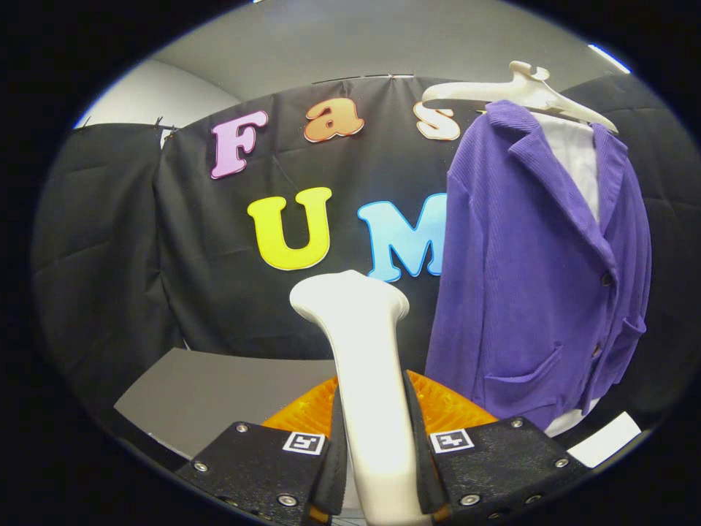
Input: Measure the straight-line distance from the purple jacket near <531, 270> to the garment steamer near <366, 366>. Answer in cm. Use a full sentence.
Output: The actual distance between the purple jacket near <531, 270> and the garment steamer near <366, 366> is close to 21.9 centimetres.
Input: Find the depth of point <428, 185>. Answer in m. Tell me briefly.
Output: The distance between the lens and point <428, 185> is 0.749 metres.
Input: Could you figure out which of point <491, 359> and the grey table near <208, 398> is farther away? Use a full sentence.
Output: Of point <491, 359> and the grey table near <208, 398>, the one sitting further away is the grey table near <208, 398>.
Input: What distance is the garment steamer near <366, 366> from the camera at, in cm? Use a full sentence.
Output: In this image, the depth of the garment steamer near <366, 366> is roughly 11.6 centimetres.
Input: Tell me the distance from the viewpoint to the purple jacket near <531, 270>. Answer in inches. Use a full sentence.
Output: Relative to the camera, the purple jacket near <531, 270> sits at a depth of 8.2 inches.
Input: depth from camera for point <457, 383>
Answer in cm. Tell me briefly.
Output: Point <457, 383> sits 26.6 centimetres from the camera.
